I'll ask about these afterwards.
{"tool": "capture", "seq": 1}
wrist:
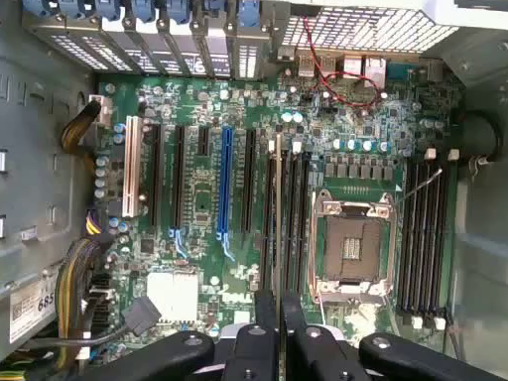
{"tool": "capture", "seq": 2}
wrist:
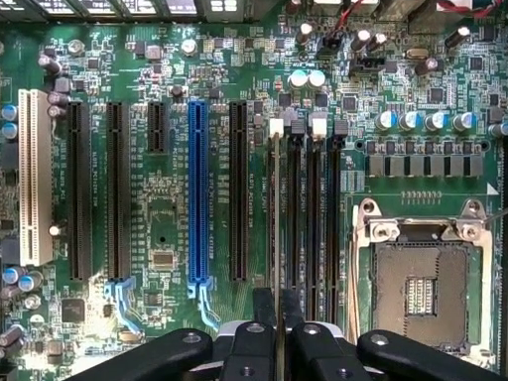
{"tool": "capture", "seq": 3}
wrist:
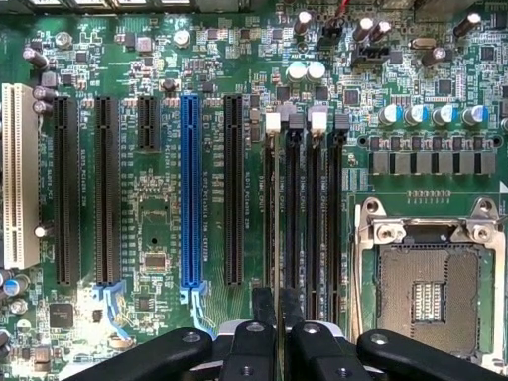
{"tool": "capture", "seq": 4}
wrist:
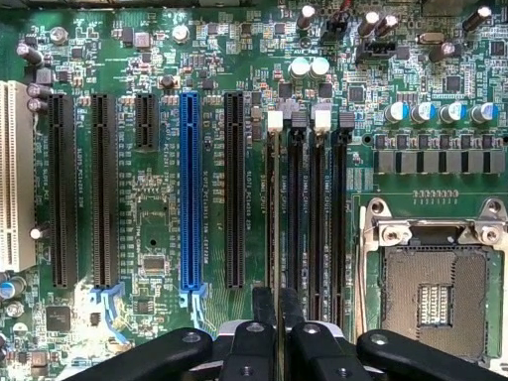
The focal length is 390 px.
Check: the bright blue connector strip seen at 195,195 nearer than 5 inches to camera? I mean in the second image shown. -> No.
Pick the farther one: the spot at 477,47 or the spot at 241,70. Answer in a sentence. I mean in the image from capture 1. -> Of the spot at 477,47 and the spot at 241,70, the one farther from the camera is the spot at 241,70.
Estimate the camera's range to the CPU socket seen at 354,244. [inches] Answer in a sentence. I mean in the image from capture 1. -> The CPU socket seen at 354,244 appears at a camera distance of 13.8 inches.
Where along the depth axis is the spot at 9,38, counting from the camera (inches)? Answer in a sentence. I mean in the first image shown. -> The estimated depth of the spot at 9,38 from the camera is 8.5 inches.
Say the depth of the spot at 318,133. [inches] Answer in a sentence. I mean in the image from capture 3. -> In camera coordinates, the spot at 318,133 has a depth of 7.0 inches.
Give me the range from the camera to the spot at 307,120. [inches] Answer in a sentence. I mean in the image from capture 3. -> Along the camera's viewing axis, the spot at 307,120 is 7.4 inches out.
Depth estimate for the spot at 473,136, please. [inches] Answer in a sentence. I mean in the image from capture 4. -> The spot at 473,136 appears at a camera distance of 7.3 inches.
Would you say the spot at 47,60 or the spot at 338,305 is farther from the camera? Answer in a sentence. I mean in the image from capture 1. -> From the camera's viewpoint, the farther of the spot at 47,60 and the spot at 338,305 is the spot at 338,305.
